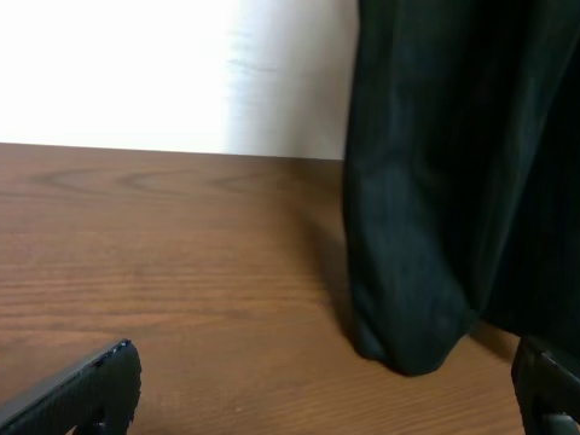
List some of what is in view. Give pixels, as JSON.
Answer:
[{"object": "garment", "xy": [473, 181]}]

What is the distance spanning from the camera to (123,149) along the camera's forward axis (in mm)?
575

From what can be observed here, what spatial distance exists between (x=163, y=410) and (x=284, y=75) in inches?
19.14

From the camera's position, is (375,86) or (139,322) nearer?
(375,86)

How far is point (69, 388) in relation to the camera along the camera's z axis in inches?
2.84

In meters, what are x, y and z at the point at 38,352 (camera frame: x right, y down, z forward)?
(-0.172, 0.092, 0.280)

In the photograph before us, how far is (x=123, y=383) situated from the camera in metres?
0.090

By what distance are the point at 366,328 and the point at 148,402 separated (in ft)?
0.546

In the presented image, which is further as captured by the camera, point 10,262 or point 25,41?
point 25,41

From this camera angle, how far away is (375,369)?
1.049ft

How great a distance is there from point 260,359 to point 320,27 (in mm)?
483

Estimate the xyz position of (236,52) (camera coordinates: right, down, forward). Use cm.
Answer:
(-7.4, -23.2, 55.7)

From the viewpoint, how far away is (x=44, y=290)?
12.88 inches

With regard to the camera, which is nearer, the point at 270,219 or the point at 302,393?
the point at 302,393

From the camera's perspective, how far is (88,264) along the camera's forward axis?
0.363 meters

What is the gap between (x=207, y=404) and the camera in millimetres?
269

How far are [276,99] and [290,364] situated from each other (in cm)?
42.6

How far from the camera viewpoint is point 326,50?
59.9cm
